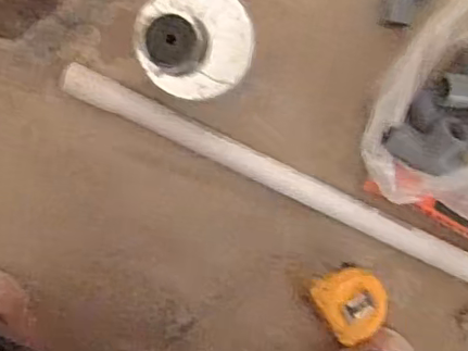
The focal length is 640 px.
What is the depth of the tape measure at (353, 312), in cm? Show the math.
Opposite edges: (328, 273), (373, 337)
True span ≈ 7.4 cm
Span in pixels = sqrt((373 - 328)^2 + (337 - 273)^2) = 78 px
Distance from the camera = focal length * true span / span in pixels = 640 * 7.4 / 78 = 60.7 cm
